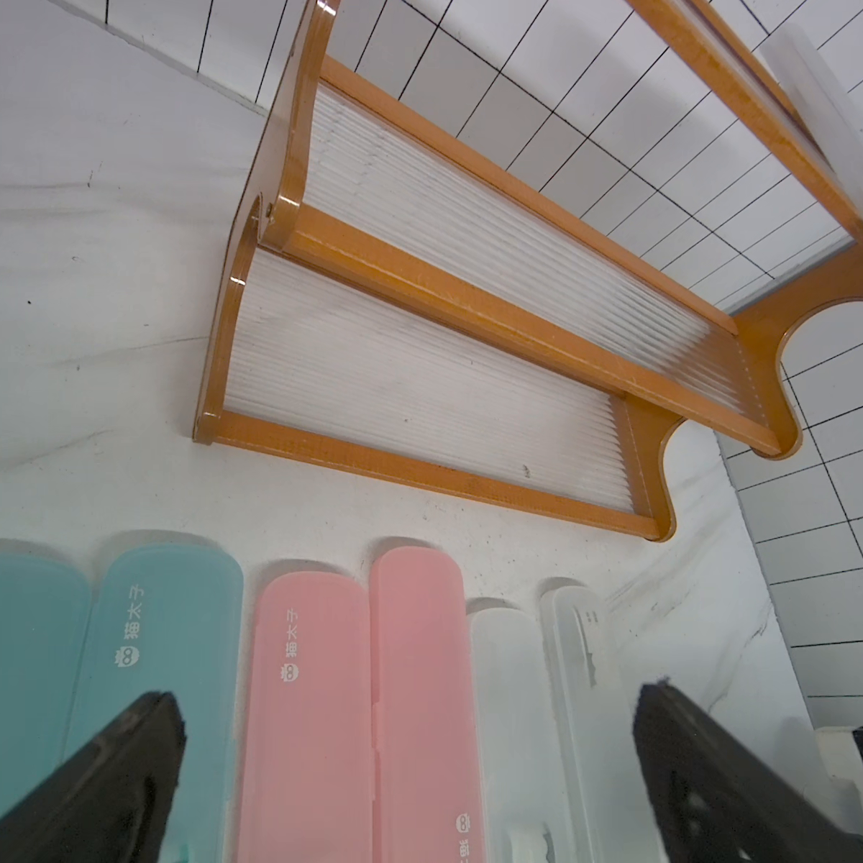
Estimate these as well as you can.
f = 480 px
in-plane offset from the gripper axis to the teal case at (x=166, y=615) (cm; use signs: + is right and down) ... [-12.0, 11.1]
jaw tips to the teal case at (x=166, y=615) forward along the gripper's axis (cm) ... 12.7
